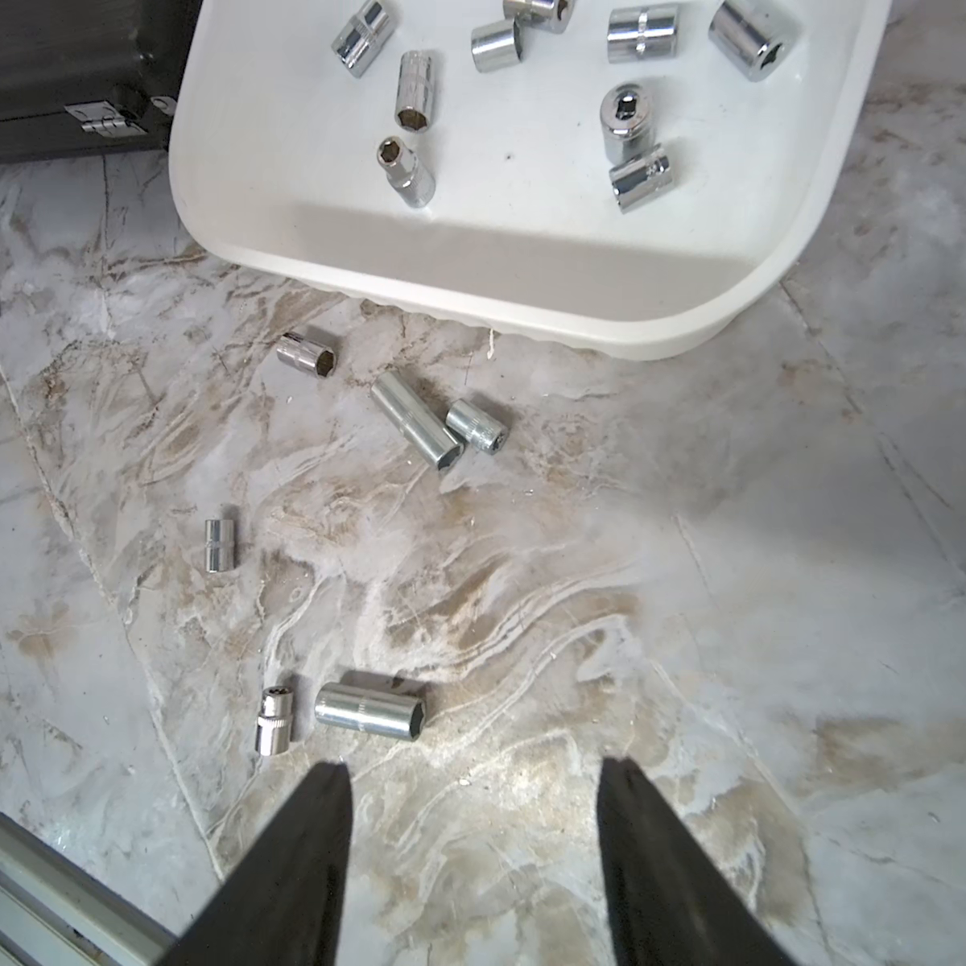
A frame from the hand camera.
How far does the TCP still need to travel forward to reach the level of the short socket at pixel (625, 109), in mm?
186 mm

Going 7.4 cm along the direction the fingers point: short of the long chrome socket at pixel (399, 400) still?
yep

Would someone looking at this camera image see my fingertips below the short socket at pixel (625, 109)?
yep

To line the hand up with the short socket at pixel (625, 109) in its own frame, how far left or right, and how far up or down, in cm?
5.5 cm to the right, 11.4 cm up

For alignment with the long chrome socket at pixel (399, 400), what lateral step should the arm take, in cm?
3.6 cm to the left

